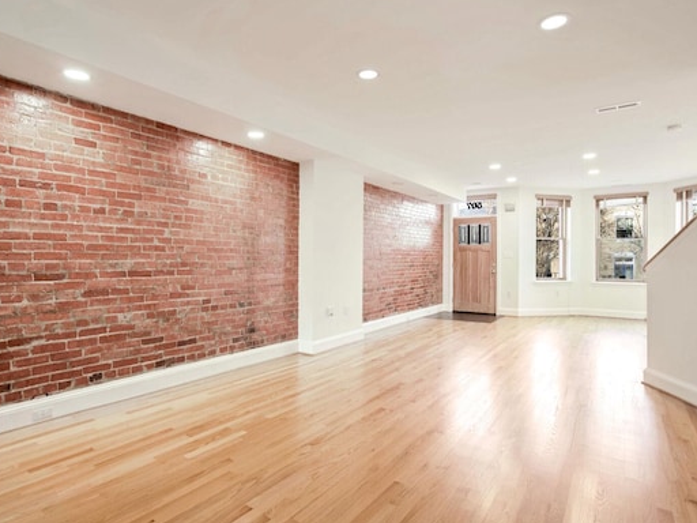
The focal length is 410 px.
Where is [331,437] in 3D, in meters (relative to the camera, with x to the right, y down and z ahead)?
(-0.12, 1.17, 2.76)

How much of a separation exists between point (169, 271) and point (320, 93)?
7.11ft

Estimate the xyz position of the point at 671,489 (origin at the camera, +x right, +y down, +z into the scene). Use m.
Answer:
(1.65, 1.17, 2.22)

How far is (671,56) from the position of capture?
316 centimetres

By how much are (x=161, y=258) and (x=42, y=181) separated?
108 centimetres

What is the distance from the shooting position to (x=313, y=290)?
5115mm

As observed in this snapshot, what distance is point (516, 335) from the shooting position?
658 centimetres

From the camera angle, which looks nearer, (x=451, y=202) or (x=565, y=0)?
(x=565, y=0)

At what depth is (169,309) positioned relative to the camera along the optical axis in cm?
372

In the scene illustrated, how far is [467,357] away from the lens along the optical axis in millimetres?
5080

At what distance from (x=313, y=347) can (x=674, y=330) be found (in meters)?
3.58

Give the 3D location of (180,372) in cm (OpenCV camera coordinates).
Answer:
(-158, 103, 378)

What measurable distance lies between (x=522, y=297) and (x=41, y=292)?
8.33 meters

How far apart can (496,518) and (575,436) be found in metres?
1.26

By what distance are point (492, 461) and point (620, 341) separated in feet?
16.2

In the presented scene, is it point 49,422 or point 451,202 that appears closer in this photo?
point 49,422

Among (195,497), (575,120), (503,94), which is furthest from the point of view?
(575,120)

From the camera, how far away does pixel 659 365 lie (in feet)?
13.0

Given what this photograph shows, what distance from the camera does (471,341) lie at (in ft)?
19.9

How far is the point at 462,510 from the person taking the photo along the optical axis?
6.52 ft

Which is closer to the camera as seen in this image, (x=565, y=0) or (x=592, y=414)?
(x=565, y=0)

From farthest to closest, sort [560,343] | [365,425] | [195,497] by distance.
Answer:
1. [560,343]
2. [365,425]
3. [195,497]

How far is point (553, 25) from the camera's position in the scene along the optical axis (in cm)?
268
